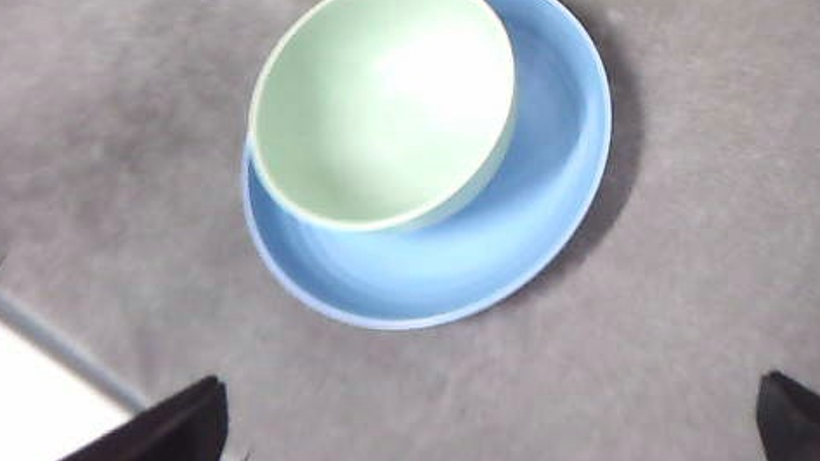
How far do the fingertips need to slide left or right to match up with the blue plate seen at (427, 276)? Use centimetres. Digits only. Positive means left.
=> +3.3
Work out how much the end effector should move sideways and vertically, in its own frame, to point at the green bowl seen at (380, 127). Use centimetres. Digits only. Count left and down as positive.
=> +6.0, +3.7
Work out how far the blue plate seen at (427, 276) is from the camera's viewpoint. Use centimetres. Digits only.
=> 38.9
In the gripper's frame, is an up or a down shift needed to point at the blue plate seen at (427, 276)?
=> down
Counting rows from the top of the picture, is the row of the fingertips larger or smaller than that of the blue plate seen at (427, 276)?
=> larger
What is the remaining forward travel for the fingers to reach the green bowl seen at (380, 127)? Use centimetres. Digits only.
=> 30.4
